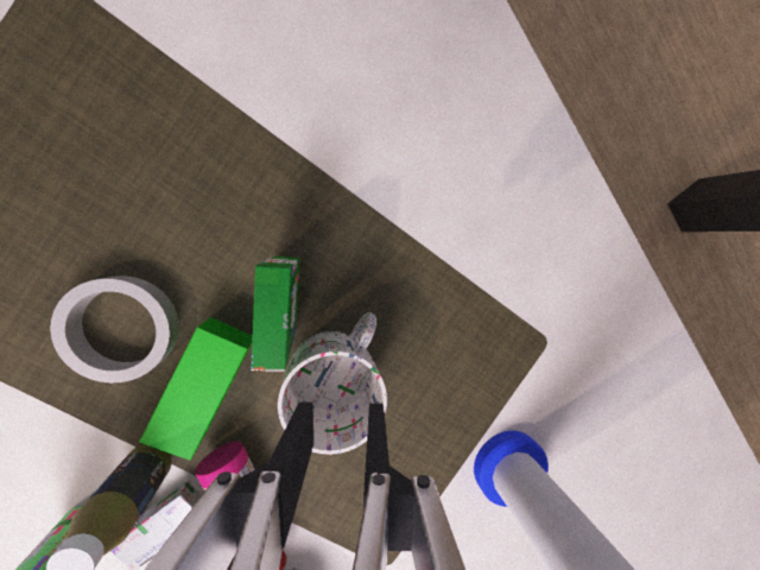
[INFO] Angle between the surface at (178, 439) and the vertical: 90°
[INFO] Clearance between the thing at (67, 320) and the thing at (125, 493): 78 millimetres
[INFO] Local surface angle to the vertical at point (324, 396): 90°
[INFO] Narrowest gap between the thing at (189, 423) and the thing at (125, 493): 25 millimetres
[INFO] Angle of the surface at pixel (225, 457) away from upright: 1°
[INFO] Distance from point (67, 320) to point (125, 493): 162 millimetres
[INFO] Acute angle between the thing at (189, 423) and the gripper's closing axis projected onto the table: 63°
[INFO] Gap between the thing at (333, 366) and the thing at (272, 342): 12 millimetres
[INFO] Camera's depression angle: 78°
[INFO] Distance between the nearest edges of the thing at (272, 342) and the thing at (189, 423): 18 millimetres
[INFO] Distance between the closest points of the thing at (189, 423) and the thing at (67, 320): 18 millimetres
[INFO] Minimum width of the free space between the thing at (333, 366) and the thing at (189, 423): 42 millimetres
